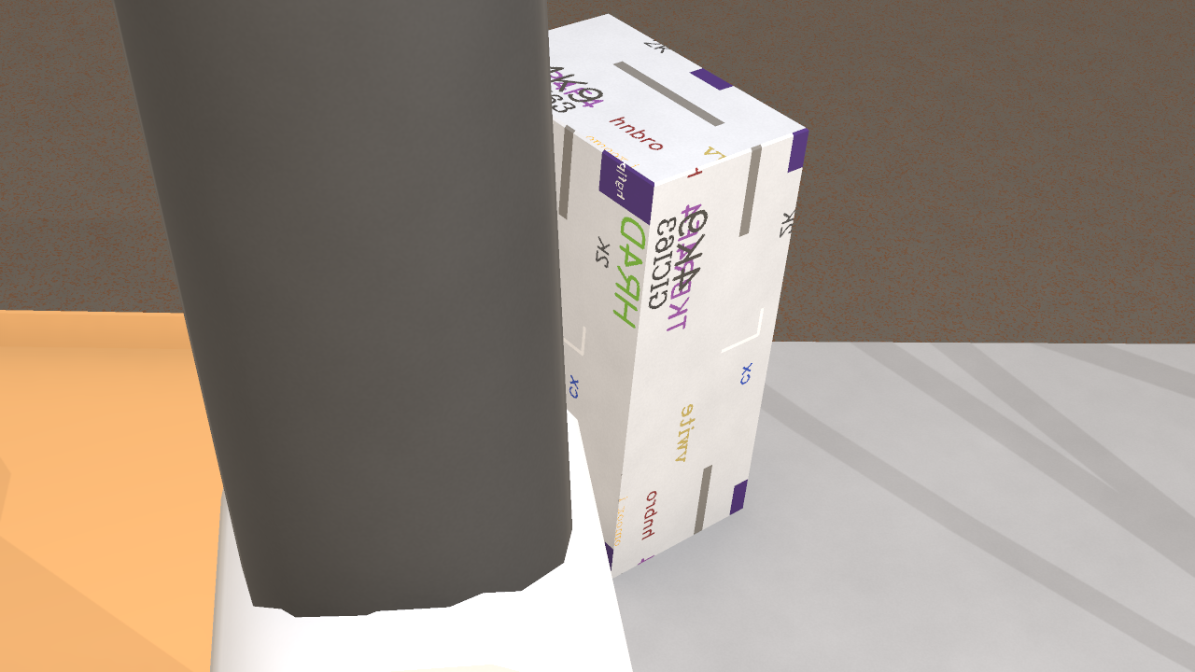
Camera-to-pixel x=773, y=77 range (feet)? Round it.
9
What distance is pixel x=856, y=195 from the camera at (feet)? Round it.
8
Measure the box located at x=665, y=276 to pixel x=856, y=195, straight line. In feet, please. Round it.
7
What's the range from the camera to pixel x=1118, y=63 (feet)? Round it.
10
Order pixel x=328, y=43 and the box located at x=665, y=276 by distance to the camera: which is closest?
pixel x=328, y=43
